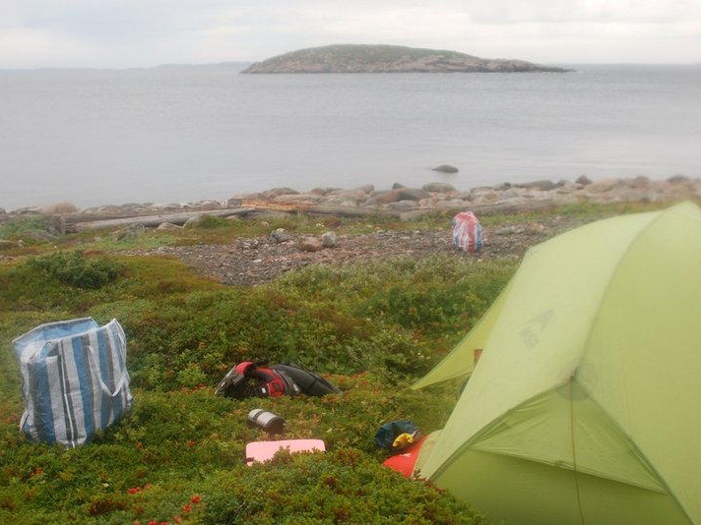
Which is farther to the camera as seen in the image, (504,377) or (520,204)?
(520,204)

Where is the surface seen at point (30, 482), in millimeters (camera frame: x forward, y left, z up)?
(6075, 2610, -1793)

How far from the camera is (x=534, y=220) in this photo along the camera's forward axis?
2093 cm

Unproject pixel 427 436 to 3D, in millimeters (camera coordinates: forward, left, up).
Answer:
(7223, -740, -1666)

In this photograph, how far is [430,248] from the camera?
1709cm

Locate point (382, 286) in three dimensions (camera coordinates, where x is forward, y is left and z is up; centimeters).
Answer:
(1369, -58, -44)

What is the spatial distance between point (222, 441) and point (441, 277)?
744 centimetres

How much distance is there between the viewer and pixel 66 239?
2367 cm

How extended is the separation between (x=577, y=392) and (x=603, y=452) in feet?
1.49

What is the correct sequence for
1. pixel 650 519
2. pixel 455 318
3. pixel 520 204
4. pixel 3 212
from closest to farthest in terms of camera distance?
pixel 650 519
pixel 455 318
pixel 520 204
pixel 3 212

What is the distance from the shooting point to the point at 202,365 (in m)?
9.70

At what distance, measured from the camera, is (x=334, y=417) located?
7.78 metres

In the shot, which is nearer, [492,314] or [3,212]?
[492,314]

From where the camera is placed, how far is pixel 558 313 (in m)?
6.47

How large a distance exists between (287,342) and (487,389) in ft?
14.5

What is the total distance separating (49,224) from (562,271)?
2144 cm

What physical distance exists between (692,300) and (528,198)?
24.4 m

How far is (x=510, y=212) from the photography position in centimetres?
2475

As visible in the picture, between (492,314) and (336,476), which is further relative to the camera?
(492,314)

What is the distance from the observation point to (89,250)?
18.8 metres

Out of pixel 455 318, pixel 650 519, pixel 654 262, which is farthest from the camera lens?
pixel 455 318

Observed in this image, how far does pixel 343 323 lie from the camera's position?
11070mm

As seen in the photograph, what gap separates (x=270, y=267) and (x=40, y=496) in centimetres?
1056
